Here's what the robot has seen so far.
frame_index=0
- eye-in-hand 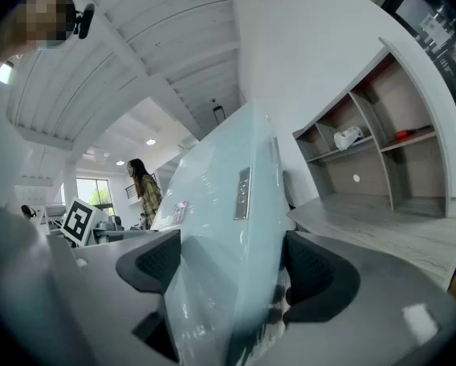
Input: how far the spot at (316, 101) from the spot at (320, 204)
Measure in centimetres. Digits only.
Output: 77
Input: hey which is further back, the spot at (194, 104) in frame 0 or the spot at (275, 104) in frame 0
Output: spot at (194, 104) in frame 0
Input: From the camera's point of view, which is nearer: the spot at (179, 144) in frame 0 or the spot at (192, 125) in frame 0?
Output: spot at (192, 125) in frame 0
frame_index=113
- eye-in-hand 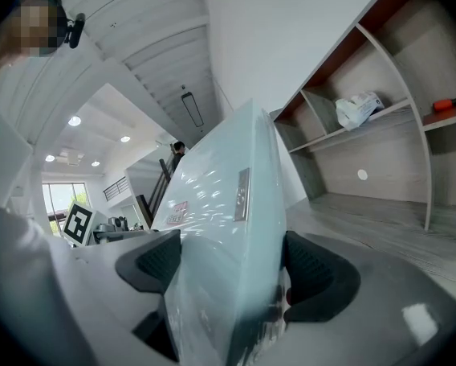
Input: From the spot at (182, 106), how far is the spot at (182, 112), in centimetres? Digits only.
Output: 22
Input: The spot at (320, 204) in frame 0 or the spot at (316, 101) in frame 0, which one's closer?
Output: spot at (316, 101) in frame 0
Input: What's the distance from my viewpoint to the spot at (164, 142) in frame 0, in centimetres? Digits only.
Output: 573
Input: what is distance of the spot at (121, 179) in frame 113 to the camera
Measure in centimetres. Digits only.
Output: 508
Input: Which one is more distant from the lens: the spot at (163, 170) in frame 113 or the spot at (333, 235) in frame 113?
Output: spot at (163, 170) in frame 113
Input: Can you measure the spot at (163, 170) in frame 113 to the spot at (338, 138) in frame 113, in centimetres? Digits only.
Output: 485
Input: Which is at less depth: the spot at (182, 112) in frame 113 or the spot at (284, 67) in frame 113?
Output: spot at (284, 67) in frame 113
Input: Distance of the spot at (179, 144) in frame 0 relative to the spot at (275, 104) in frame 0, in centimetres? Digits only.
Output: 597
